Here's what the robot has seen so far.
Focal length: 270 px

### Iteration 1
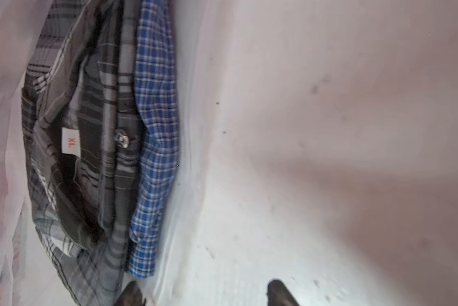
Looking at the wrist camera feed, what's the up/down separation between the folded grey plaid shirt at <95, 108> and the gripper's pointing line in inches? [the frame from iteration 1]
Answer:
0.8 inches up

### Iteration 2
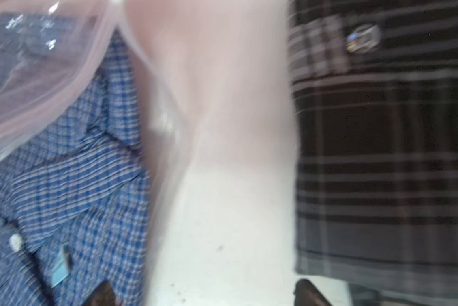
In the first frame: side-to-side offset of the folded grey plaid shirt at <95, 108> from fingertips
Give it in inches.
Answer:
3.2 inches left
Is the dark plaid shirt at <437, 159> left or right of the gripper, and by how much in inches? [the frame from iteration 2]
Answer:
4.2 inches right
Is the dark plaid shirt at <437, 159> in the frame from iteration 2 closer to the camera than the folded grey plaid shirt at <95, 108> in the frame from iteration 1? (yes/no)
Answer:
Yes
